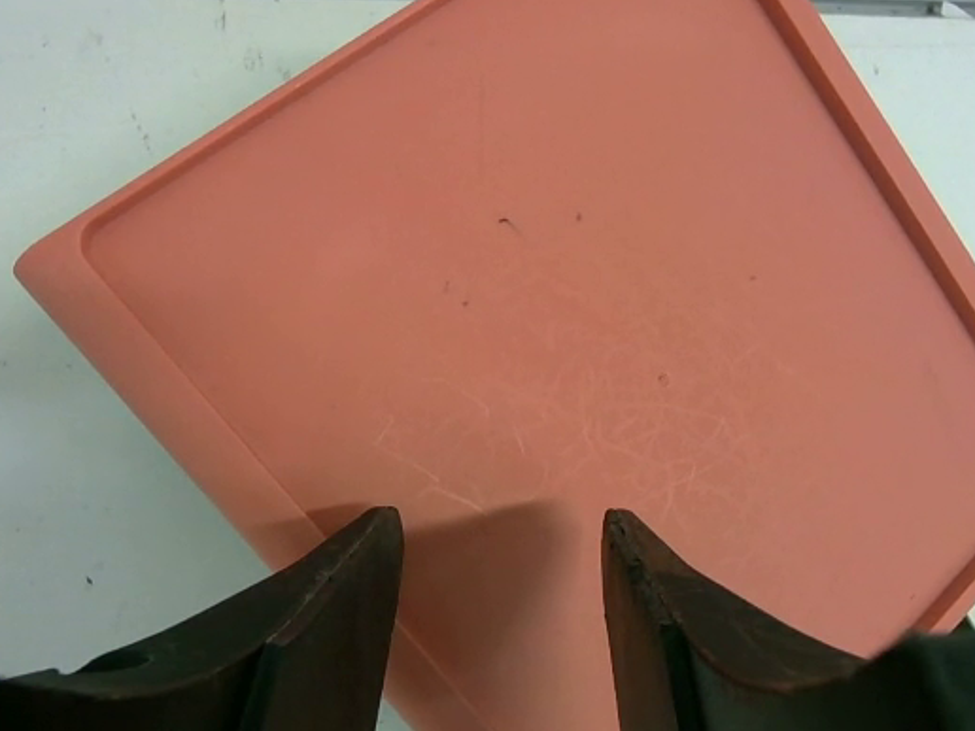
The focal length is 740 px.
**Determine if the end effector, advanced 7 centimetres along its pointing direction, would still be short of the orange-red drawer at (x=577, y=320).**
no

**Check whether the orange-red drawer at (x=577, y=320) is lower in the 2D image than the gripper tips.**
no

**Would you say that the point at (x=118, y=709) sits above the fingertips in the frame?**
no

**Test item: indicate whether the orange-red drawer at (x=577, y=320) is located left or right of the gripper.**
right

